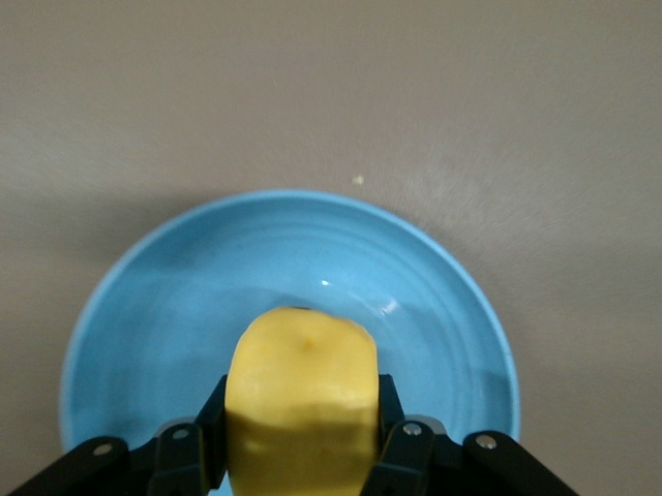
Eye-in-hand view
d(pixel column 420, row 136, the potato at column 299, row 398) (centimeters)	12.5
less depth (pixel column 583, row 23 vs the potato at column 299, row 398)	potato at column 299, row 398
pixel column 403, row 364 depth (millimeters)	187
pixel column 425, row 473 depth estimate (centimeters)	9.2
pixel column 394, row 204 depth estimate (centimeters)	18.7
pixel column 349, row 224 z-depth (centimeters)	17.6
